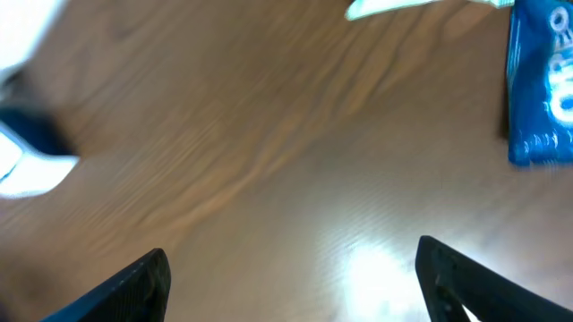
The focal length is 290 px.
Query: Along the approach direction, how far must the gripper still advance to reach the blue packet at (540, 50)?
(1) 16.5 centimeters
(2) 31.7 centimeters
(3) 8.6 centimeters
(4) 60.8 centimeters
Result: 1
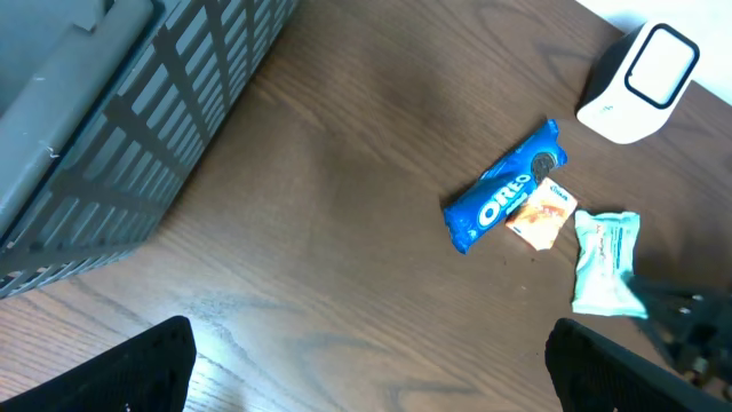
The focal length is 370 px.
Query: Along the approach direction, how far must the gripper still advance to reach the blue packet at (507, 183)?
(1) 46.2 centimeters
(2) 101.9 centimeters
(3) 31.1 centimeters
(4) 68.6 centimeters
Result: 3
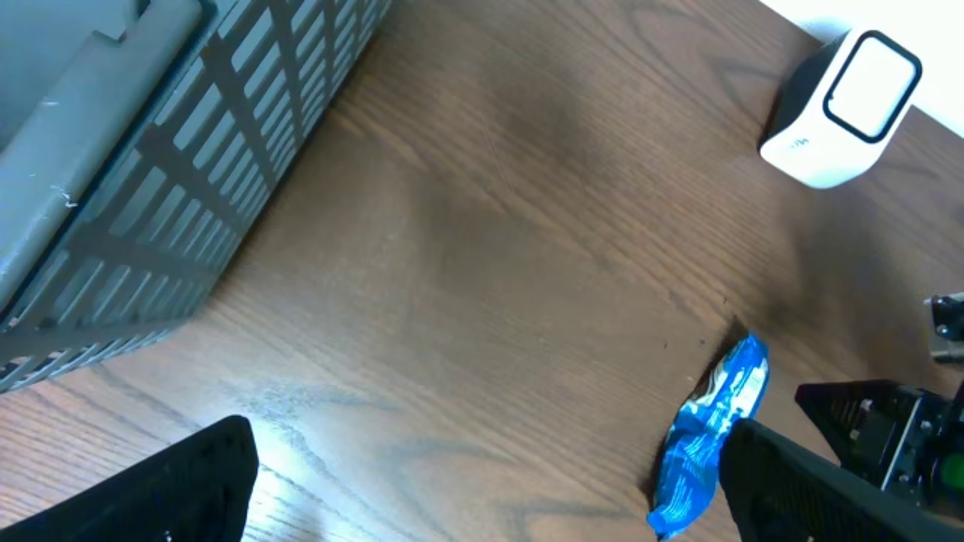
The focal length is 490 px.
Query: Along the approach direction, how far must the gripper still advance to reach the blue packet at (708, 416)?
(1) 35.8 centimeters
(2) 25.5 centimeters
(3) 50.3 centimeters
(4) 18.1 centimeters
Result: 2
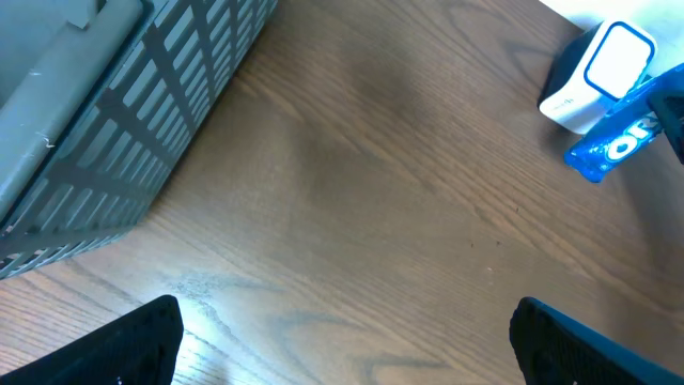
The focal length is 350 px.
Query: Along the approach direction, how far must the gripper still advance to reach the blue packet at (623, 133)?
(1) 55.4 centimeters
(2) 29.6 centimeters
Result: 2
